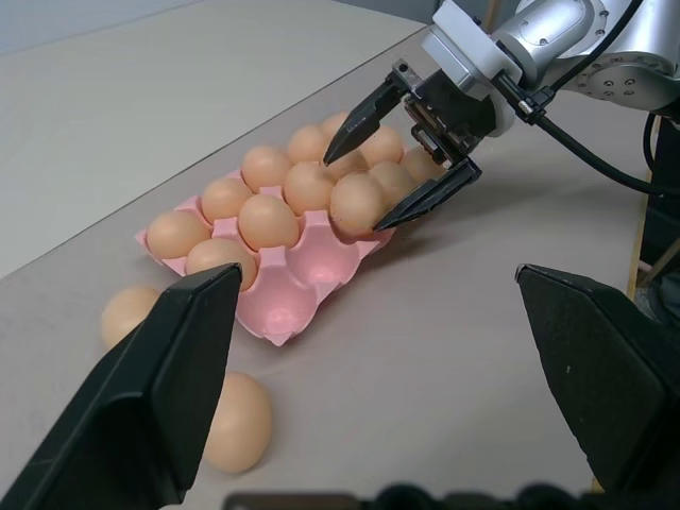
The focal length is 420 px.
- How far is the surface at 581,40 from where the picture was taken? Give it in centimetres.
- approximately 24.8 centimetres
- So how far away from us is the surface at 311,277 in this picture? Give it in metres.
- approximately 0.279 metres
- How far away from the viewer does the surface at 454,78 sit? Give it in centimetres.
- approximately 23.9 centimetres
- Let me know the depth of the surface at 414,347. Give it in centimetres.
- approximately 26.1 centimetres
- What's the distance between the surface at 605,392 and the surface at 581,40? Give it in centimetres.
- approximately 25.5 centimetres
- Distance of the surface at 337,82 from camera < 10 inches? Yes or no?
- no
